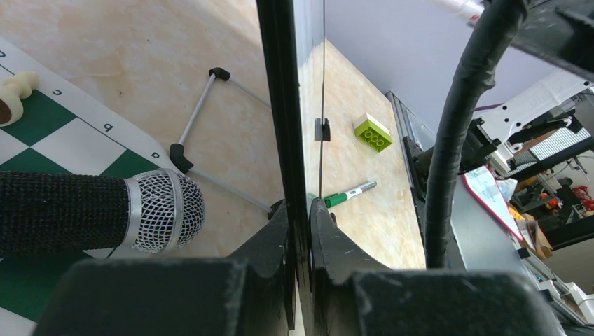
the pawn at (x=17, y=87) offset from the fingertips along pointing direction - 6.9 cm
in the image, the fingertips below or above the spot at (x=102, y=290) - above
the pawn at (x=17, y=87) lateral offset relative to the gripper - 16.9 cm to the left
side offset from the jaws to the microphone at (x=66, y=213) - 10.9 cm to the left
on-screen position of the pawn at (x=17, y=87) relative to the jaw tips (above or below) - above
